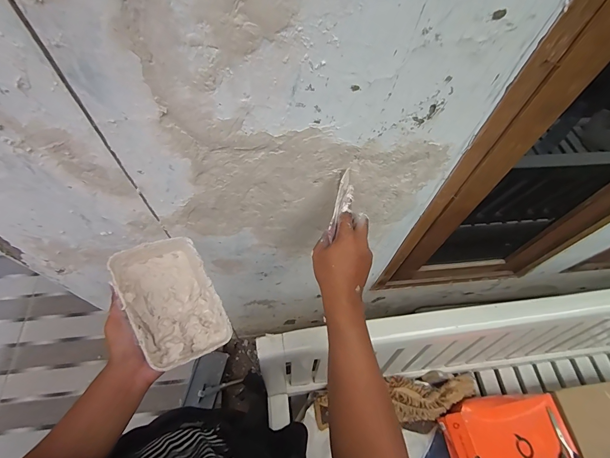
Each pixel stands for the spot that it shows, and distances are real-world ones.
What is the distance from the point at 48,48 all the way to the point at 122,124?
91 millimetres

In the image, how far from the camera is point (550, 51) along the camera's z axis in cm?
33.4

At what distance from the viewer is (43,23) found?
26.1 centimetres

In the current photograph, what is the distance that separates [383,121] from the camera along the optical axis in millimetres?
393

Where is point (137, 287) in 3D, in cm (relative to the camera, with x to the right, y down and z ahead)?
(-23.5, 8.2, 44.8)

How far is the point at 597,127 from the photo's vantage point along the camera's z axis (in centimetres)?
171.6

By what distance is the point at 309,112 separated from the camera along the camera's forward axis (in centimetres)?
36.9

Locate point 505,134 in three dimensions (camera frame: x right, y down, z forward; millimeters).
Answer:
(282, -133, 450)

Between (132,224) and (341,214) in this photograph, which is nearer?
(341,214)

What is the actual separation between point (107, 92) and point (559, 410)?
4.259 ft

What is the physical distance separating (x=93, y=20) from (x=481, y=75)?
376mm

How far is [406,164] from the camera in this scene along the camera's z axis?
0.47m

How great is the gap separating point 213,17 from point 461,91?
0.896 feet

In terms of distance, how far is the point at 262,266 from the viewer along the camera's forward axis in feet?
2.40

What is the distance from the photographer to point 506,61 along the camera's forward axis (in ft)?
1.11

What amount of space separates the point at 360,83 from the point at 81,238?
511 mm

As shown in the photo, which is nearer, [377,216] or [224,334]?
[224,334]

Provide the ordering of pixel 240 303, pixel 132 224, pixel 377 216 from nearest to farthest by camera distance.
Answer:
pixel 132 224 < pixel 377 216 < pixel 240 303

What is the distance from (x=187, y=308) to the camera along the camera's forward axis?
47.2cm

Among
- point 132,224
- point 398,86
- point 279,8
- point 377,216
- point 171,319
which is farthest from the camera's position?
point 377,216

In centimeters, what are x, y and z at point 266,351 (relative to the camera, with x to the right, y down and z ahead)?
(-7.1, 22.5, 58.4)

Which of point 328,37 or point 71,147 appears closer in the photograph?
point 328,37

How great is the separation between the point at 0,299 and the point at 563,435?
86.69 inches
